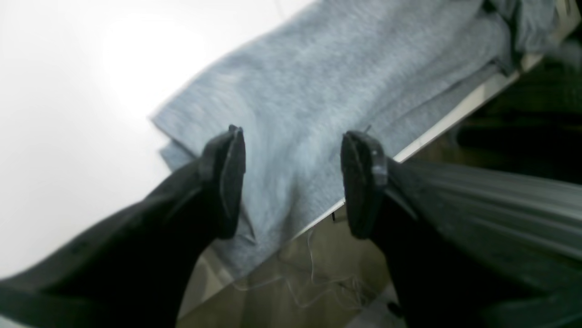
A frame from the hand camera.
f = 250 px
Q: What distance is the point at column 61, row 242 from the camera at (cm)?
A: 17.7 cm
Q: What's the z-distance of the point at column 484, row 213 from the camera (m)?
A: 0.360 m
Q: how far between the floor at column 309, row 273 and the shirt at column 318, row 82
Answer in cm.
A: 129.6 cm
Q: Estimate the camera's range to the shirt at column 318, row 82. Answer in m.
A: 0.247 m
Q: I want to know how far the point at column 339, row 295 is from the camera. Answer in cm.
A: 146.2 cm
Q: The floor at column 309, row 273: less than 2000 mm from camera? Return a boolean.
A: true
